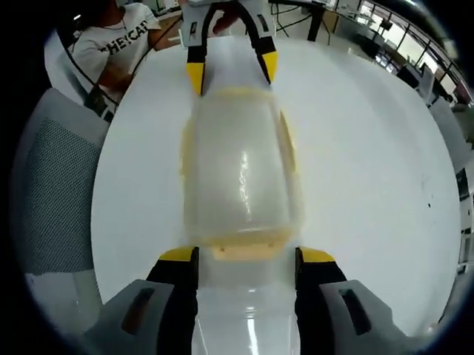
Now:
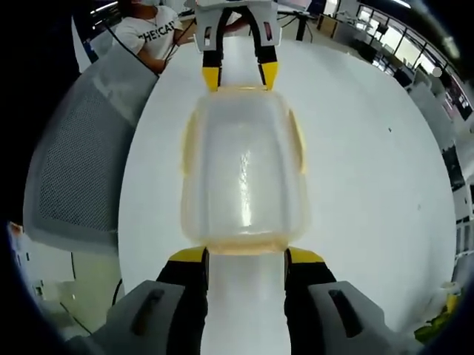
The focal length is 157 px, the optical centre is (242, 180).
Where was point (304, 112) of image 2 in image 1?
[345, 233]
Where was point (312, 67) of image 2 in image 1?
[351, 99]
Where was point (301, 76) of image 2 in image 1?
[341, 127]
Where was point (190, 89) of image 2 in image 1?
[143, 173]
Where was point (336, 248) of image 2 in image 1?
out of view
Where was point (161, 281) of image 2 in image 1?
on the gripper
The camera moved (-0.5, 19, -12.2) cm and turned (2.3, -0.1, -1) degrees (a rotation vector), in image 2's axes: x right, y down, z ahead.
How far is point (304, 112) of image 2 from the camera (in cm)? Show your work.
Same point in image 1: (345, 233)
Lens distortion: too large to triangulate
Depth ≈ 25.5 cm
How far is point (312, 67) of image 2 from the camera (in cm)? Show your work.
Same point in image 1: (351, 99)
Lens distortion: too large to triangulate
Depth ≈ 32.7 cm
